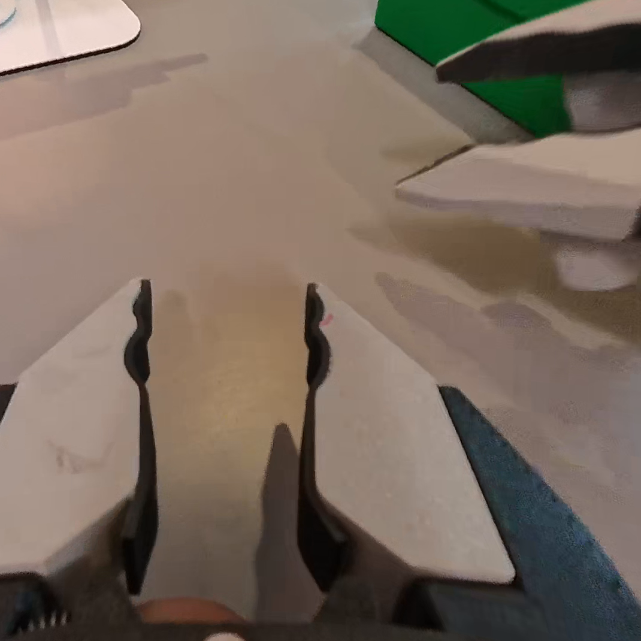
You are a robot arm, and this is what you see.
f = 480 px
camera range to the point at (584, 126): 197 millimetres
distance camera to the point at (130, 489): 68 millimetres
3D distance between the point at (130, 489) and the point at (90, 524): 7 millimetres
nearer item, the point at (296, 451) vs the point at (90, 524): The point at (90, 524)
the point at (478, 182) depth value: 150 millimetres
